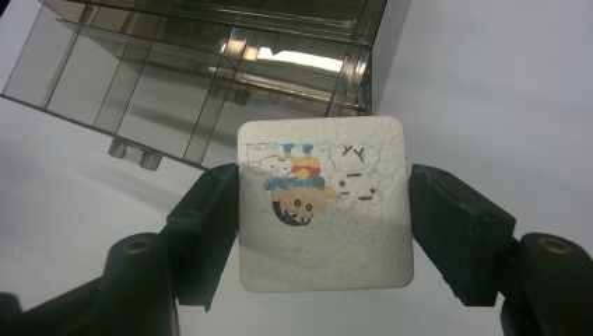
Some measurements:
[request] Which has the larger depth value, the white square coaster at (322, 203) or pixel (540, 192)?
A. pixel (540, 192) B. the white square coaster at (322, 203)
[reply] A
